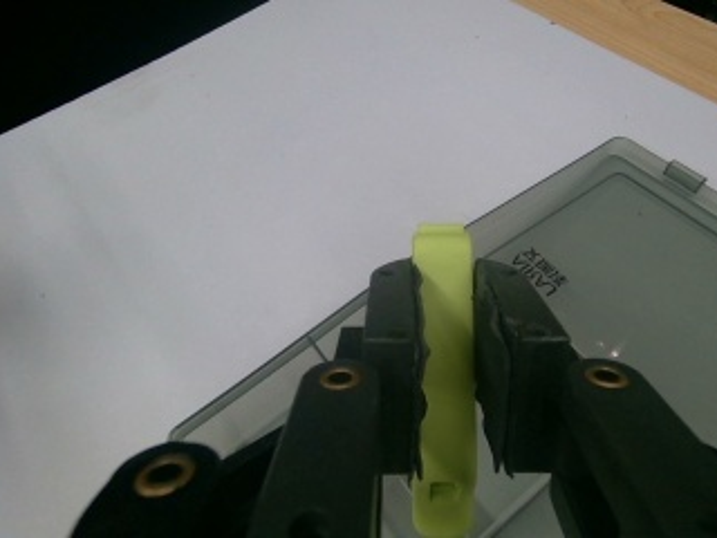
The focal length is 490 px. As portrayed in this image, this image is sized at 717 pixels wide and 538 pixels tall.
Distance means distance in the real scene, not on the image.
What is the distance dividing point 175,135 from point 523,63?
0.809 feet

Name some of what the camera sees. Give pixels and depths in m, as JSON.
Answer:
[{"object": "thin yellow-green strip", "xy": [442, 370], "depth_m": 0.086}, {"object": "lid", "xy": [686, 326], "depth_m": 0.204}]

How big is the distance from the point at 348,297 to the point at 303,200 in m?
0.07

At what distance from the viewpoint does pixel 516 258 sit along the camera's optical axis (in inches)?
8.92

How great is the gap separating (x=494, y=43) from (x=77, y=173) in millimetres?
306

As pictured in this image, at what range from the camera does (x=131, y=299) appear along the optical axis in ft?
0.93

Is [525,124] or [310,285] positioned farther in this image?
[525,124]

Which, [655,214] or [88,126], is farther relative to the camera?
[88,126]

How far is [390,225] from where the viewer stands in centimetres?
27.4

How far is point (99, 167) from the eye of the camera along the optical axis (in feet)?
1.15

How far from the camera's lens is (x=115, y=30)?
0.51 metres

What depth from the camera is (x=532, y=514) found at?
18.3cm

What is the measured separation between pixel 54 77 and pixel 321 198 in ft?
1.20

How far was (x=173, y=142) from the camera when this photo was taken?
13.73 inches

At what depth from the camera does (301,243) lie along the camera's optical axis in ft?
0.92

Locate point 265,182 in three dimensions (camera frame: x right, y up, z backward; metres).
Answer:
(-0.057, 0.054, -0.311)

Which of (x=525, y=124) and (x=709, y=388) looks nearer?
(x=709, y=388)

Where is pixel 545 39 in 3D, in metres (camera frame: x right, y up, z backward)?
(0.134, 0.164, -0.336)
